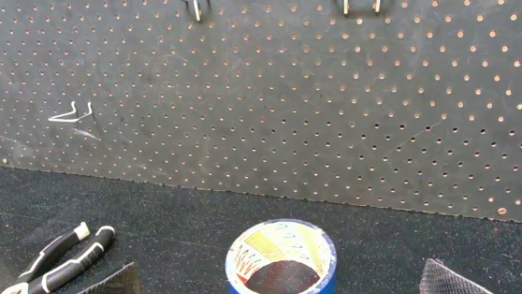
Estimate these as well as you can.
Using pixel coordinates with the origin at the top-left corner, does the pliers at (48, 274) have a smaller x value than the tape roll at (282, 277)? Answer: Yes.
Which direction, right or left as seen in the image, should the pliers at (48, 274) be nudged to get it closer to the tape roll at (282, 277)? Answer: Right.
